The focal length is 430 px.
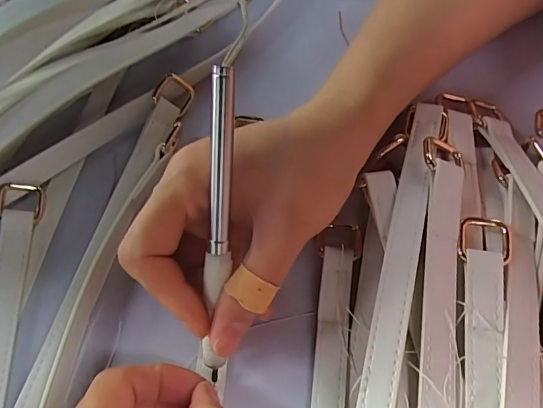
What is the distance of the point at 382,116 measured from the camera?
21.3cm

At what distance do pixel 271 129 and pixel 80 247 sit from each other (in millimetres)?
138

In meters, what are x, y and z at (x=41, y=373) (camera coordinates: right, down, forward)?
(-0.109, 0.080, 0.203)

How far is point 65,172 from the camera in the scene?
256 millimetres

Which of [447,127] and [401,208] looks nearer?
[401,208]

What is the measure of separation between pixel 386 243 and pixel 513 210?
66 millimetres

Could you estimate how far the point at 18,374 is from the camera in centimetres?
20.9

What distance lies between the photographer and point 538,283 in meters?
0.197

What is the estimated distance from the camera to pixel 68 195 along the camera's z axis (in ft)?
0.835

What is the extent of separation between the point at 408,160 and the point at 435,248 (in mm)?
50

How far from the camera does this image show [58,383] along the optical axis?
20.5 cm

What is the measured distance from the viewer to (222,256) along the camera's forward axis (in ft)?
0.574

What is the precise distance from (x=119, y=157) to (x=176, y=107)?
4.8 cm

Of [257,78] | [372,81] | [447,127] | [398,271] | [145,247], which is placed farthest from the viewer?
[257,78]

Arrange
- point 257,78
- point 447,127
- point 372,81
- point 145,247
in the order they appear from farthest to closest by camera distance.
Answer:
1. point 257,78
2. point 447,127
3. point 372,81
4. point 145,247

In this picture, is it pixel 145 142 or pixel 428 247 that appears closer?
pixel 428 247

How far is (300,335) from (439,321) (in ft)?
0.215

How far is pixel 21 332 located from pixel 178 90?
161 millimetres

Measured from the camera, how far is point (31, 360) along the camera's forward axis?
0.213 m

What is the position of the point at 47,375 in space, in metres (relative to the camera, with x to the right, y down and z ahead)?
(-0.106, 0.081, 0.203)

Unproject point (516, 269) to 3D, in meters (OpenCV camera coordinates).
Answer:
(0.111, 0.029, 0.193)

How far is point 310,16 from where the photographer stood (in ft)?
1.025

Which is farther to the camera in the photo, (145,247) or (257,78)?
(257,78)
